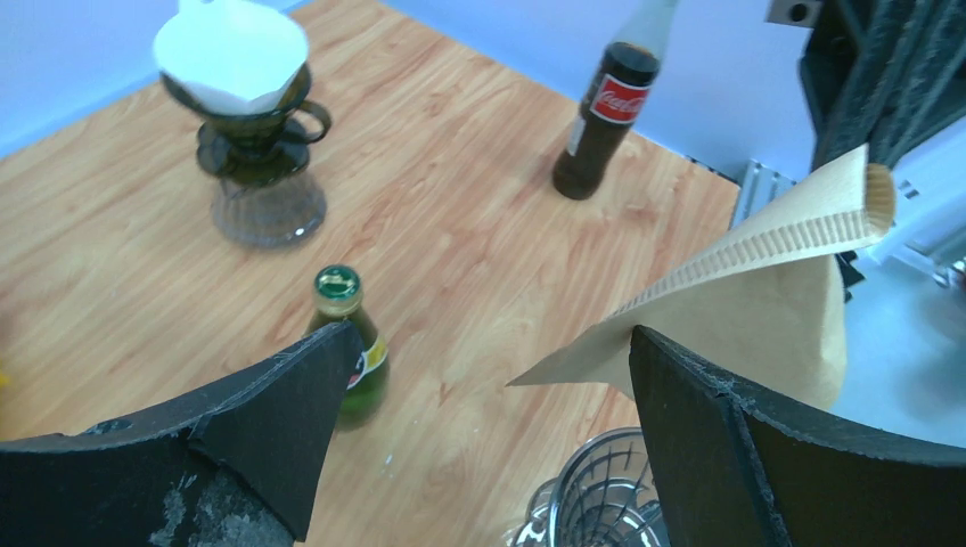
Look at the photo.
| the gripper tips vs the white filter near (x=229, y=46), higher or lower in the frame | Lower. |
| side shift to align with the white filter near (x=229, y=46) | Left by 18.9 centimeters. |
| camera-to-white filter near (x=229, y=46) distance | 35.2 centimeters. |
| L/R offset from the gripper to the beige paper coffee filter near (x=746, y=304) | Right by 7.4 centimeters. |
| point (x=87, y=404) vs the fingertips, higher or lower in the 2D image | Lower. |
